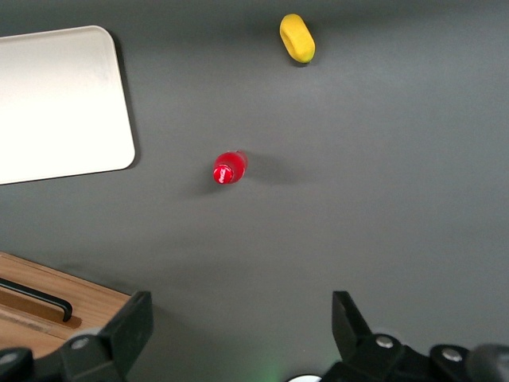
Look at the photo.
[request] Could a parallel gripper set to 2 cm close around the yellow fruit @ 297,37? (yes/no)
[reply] no
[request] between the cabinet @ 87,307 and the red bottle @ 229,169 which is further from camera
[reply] the cabinet
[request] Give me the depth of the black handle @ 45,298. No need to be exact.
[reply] 56 cm
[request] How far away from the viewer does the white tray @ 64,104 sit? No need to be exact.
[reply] 60 cm
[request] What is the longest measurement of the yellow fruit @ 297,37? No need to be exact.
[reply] 9 cm
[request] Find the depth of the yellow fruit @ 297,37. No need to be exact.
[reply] 52 cm
